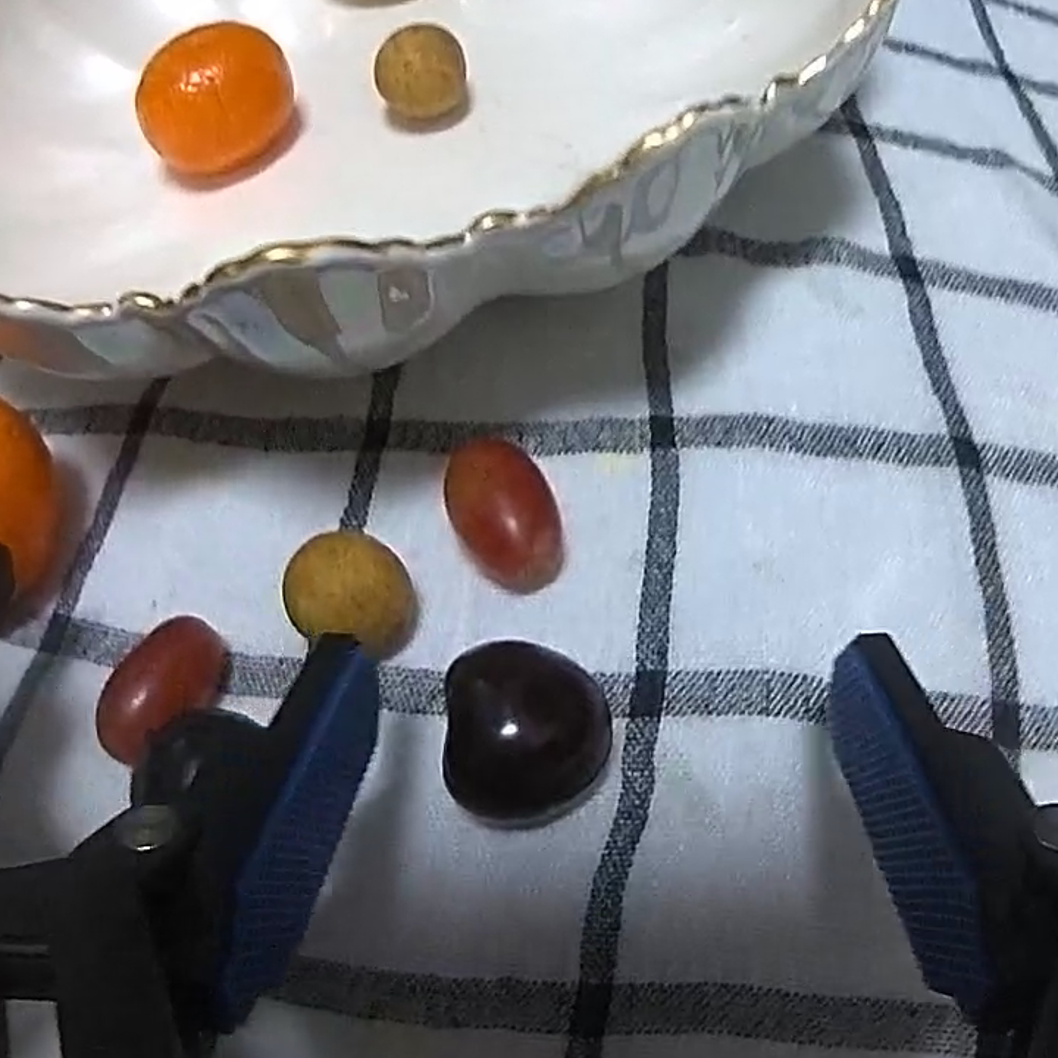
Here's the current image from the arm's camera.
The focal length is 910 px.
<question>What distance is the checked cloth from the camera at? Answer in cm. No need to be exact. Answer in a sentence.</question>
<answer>The depth at the checked cloth is 18cm.</answer>
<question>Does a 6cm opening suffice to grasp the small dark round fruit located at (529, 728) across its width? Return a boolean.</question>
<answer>true</answer>
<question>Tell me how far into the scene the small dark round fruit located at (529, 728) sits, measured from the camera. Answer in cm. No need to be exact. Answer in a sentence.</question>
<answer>Seen from the camera, the small dark round fruit located at (529, 728) lies at a depth of 13cm.</answer>
